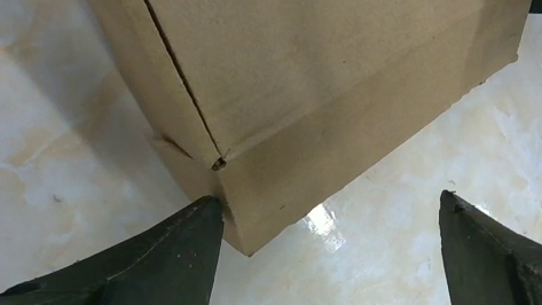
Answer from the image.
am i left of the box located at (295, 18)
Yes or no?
no
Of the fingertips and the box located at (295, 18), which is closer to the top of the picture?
the box located at (295, 18)
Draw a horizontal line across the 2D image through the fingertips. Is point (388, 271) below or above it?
below
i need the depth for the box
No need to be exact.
0.13 metres
